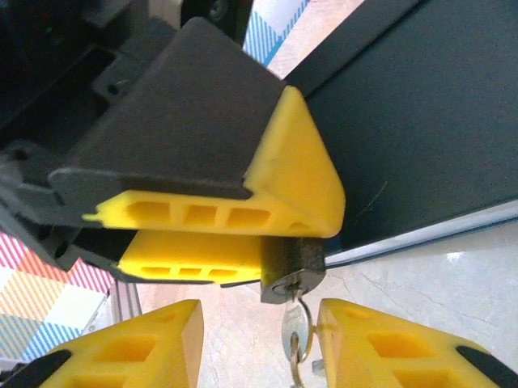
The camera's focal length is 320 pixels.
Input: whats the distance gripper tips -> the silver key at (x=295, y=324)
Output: Something like 0.4 inches.
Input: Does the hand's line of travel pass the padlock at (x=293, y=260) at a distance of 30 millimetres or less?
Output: Yes
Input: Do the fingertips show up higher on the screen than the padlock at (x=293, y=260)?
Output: No.
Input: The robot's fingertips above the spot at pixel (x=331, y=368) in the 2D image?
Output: Yes.
